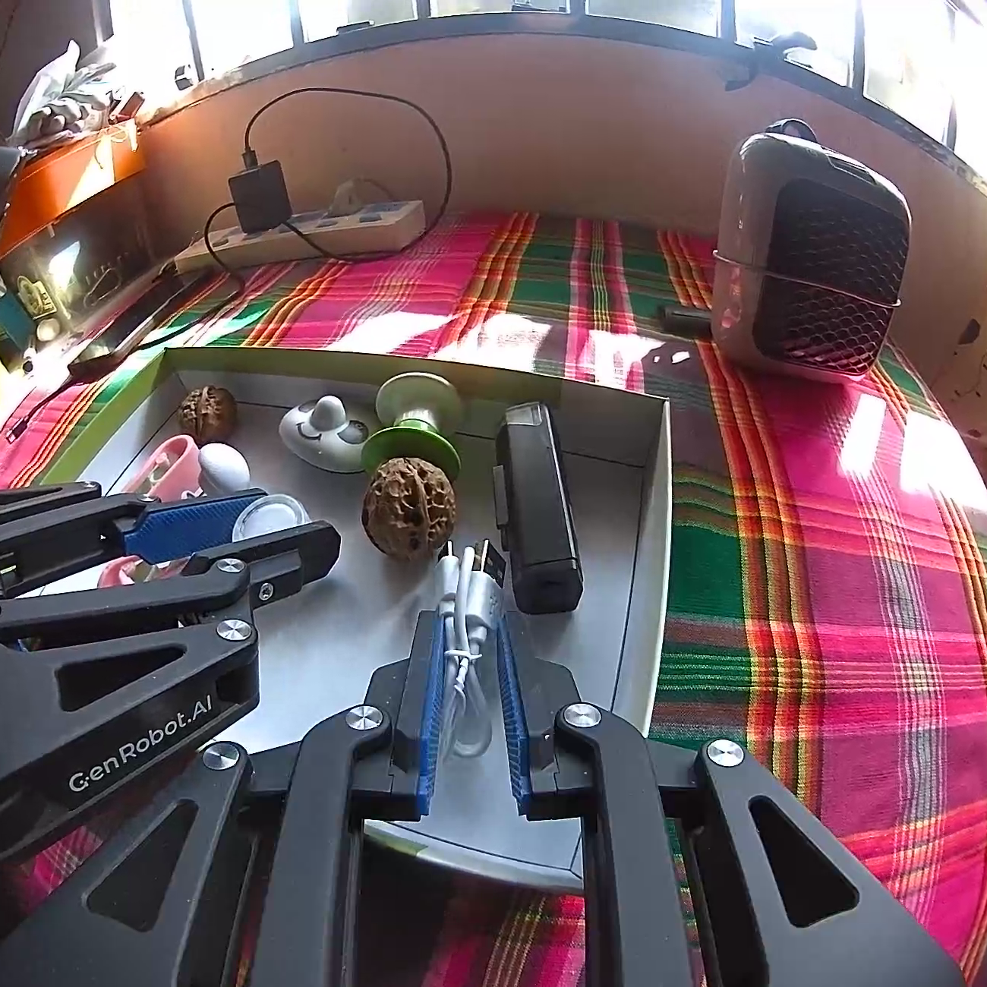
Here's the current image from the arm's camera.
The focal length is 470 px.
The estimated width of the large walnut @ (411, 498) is three centimetres.
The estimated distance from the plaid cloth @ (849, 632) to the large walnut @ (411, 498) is sixteen centimetres.
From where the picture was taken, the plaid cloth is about twelve centimetres away.
